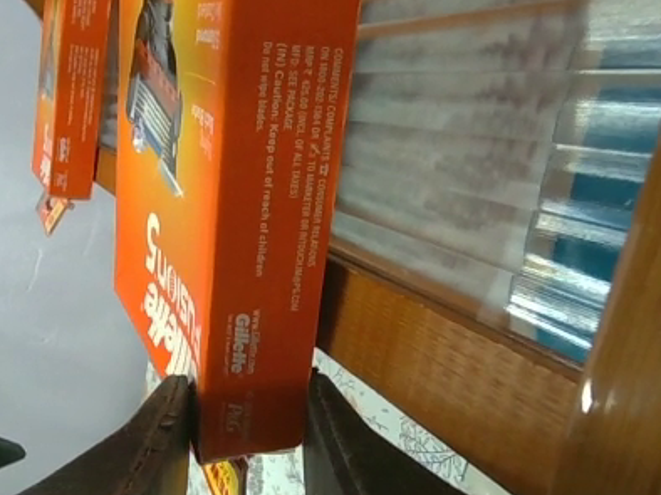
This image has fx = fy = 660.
<question>Does the orange pack @ (222, 145) lie beyond 6 cm of the camera? (Y/N)</question>
<answer>Y.</answer>
<question>Estimate the real-world distance between the shelf @ (440, 346) and point (91, 375). (Unit: cm)</question>
<answer>~79.7 cm</answer>
<question>Depth of the shelf @ (440, 346) from the viewer in cm?</question>
<answer>The shelf @ (440, 346) sits about 10.8 cm away.</answer>
<question>Quick one: depth of point (232, 234) in cm?</question>
<answer>Around 11.5 cm.</answer>
<question>How far are point (239, 224) and the orange pack @ (222, 145) from each other in cm?</question>
<answer>I get 1.4 cm.</answer>
